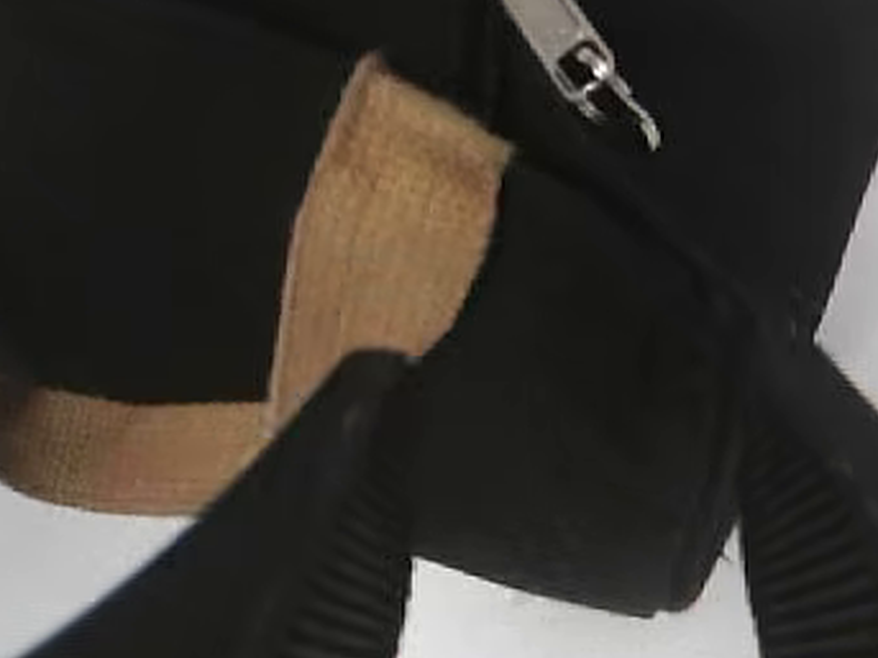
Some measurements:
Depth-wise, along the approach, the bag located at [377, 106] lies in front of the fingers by 4.1 cm.
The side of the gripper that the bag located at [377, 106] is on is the left.
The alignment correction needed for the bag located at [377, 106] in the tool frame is 2.3 cm left and 2.0 cm up.
